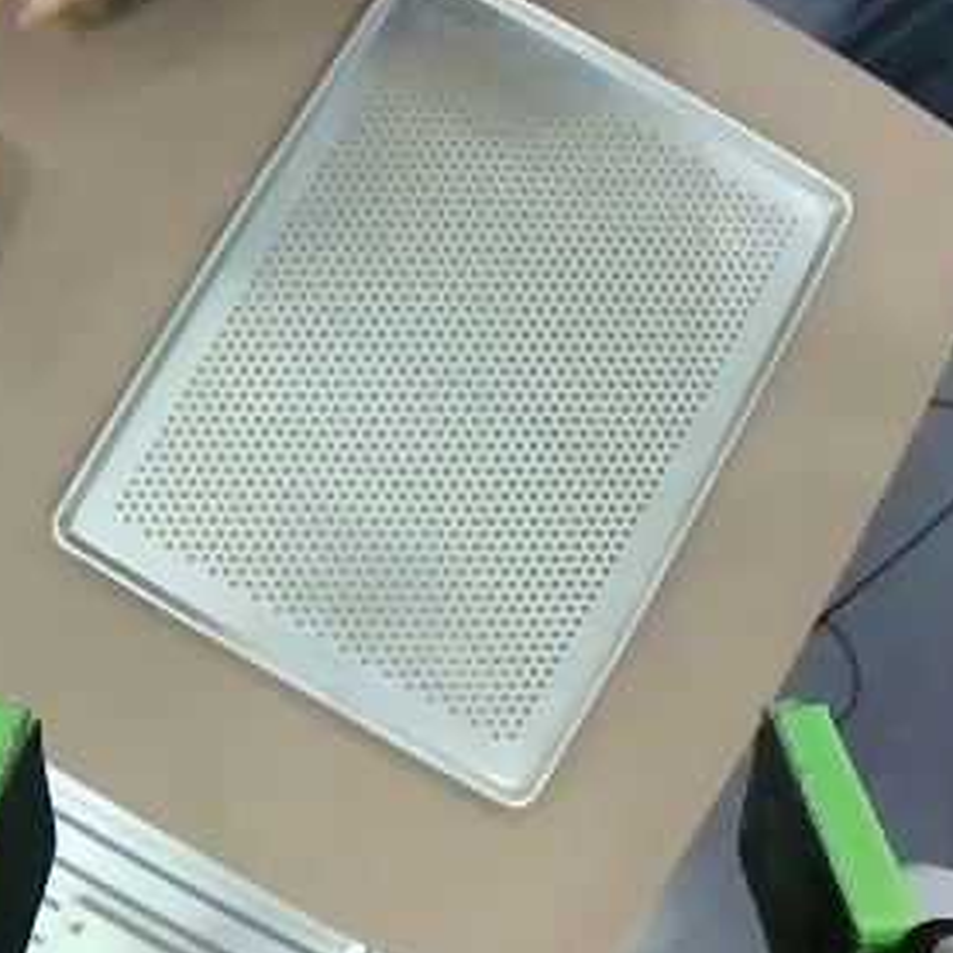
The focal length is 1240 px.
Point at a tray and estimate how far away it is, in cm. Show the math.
Position in the image: (459, 362)
Edge pixels: (283, 677), (643, 66)
Size in pixels = √((643 − 283)² + (677 − 66)²) = 709 px
Real size ≈ 40.9 cm
Distance = focal length × real size / size in pixels = 1240 × 40.9 / 709 = 71.5 cm
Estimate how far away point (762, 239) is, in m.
0.705
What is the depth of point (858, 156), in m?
0.714
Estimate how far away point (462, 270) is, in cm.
69.9
